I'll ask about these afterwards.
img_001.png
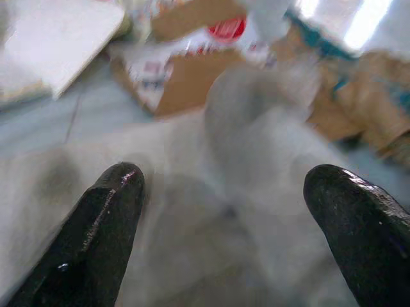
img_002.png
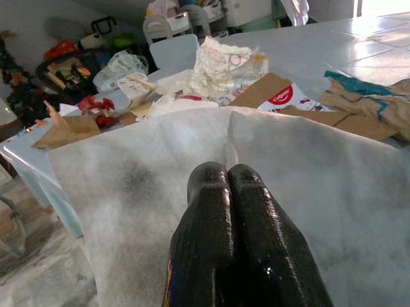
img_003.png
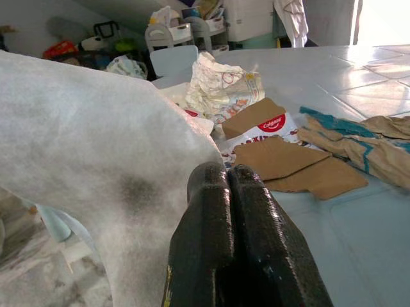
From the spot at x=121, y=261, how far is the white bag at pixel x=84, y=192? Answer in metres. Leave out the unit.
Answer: 0.033
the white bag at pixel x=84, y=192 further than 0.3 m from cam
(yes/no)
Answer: No.
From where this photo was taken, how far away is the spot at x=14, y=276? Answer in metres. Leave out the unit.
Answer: 1.107
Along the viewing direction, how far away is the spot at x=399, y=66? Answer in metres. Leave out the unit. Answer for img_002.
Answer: 0.360
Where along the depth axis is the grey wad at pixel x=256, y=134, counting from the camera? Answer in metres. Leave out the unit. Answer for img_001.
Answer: 0.115
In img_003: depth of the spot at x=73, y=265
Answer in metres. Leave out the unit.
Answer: 1.114
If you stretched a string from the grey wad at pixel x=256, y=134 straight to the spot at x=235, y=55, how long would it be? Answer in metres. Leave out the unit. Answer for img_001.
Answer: 0.109
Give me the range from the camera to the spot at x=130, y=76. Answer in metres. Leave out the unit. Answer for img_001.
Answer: 0.187
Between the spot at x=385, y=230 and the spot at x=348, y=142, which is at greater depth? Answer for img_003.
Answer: spot at x=348, y=142
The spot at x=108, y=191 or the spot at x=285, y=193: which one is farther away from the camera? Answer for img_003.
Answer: spot at x=285, y=193
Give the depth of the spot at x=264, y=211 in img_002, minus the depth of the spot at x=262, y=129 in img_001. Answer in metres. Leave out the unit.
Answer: -0.051
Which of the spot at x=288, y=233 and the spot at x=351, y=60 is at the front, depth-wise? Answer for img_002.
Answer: spot at x=288, y=233
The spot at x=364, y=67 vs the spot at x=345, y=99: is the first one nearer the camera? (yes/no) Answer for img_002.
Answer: No.
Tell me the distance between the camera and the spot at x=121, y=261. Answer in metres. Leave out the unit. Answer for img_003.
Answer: 0.107
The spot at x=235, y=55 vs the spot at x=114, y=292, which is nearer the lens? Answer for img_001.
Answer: spot at x=114, y=292
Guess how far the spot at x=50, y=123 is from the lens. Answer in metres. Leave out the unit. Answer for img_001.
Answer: 0.157
